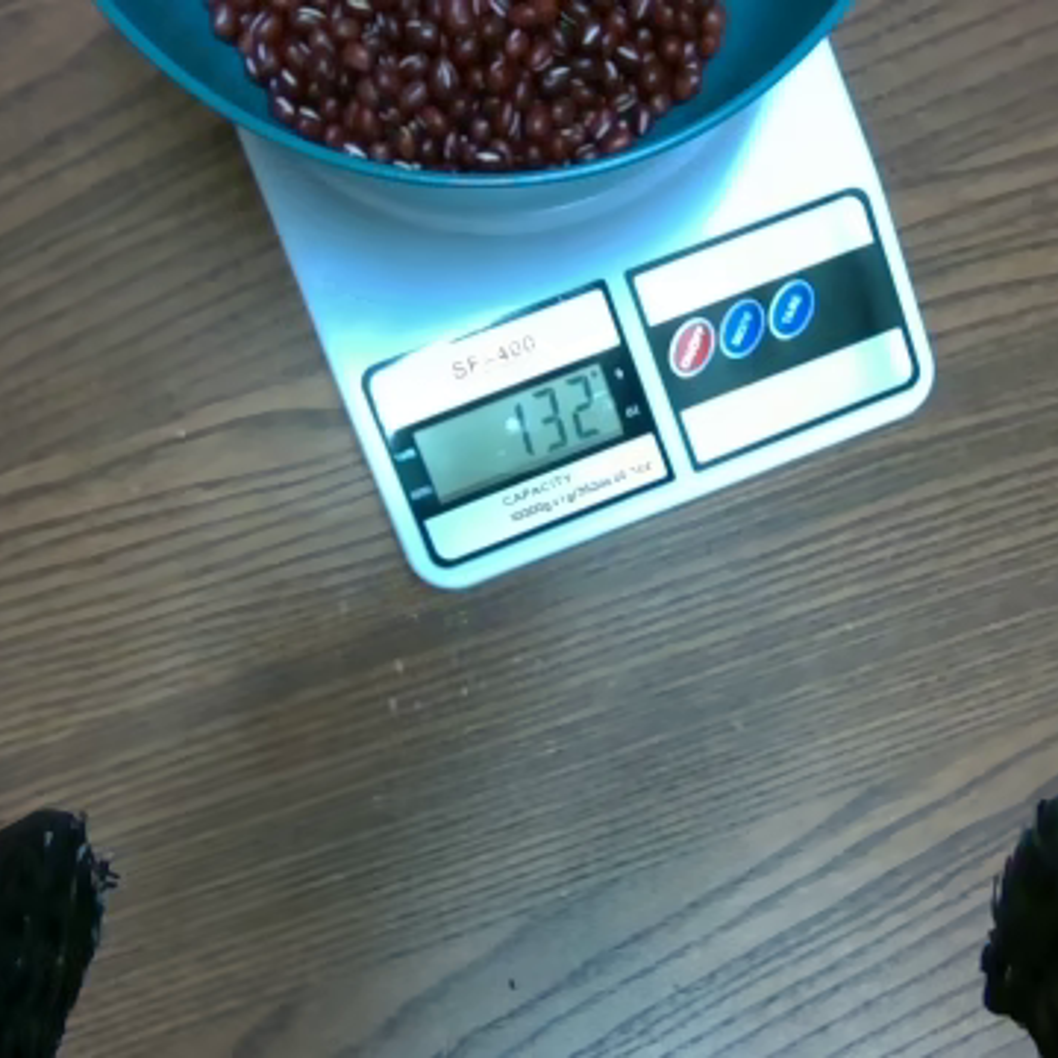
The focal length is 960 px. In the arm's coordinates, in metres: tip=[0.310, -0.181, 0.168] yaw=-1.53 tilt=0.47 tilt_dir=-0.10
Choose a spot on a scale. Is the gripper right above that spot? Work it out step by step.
Scale: pixel (621, 351)
Spot straight below the gripper: (515, 658)
Offset right in the image ≈ 0.025 m
Offset up in the image ≈ 0.083 m
Image right, in the arm's axes = (cos(yaw), sin(yaw)) = (cos(-1.53), sin(-1.53)) = (0.041, -0.999)
Image up, in the arm's axes = (-sin(yaw), cos(yaw)) = (0.999, 0.041)
Move = offset right × image right + offset up × image up = 0.025 × (0.041, -0.999) + 0.083 × (0.999, 0.041) = (0.084, -0.022) m
Target = tip + move = (0.310, -0.181) + (0.084, -0.022) = (0.394, -0.203) m
Length of the move = √(0.084² + (-0.022)²) = 0.087 m
Lined up (within 0.02 m)? 0.087 ≥ 0.02, so no
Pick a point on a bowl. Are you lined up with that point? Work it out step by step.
Bowl: pixel (474, 107)
Spot straight below the gripper: (515, 658)
Offset right in the image ≈ -0.013 m
Offset up in the image ≈ 0.128 m
Image right, in the arm's axes = (cos(yaw), sin(yaw)) = (cos(-1.53), sin(-1.53)) = (0.041, -0.999)
Image up, in the arm's axes = (-sin(yaw), cos(yaw)) = (0.999, 0.041)
Move = offset right × image right + offset up × image up = -0.013 × (0.041, -0.999) + 0.128 × (0.999, 0.041) = (0.127, 0.018) m
Target = tip + move = (0.310, -0.181) + (0.127, 0.018) = (0.437, -0.163) m
Length of the move = √(0.127² + 0.018²) = 0.128 m
Lined up (within 0.02 m)? 0.128 ≥ 0.02, so no
